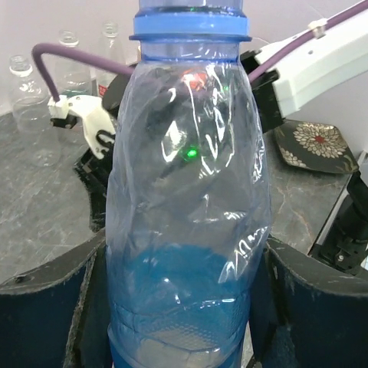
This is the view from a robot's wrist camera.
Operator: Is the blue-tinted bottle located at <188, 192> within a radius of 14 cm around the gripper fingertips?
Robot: Yes.
